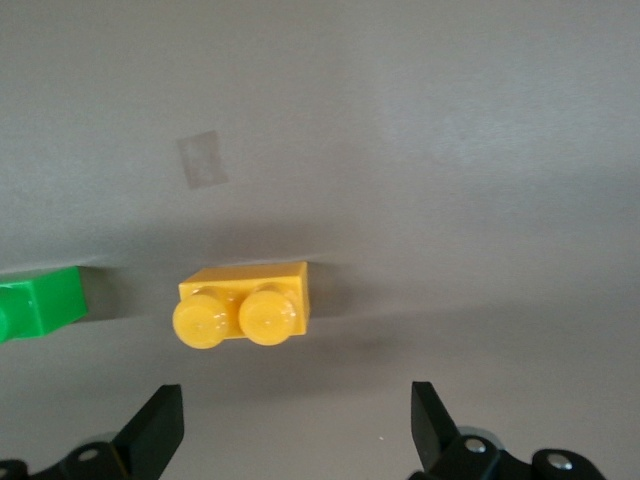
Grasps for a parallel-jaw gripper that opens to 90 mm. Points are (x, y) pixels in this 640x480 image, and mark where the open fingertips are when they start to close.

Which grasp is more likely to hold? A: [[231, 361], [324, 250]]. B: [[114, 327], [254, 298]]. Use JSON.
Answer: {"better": "A", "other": "finger_hits_object"}

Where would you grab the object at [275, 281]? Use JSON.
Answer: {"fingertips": [[242, 253], [253, 348]]}

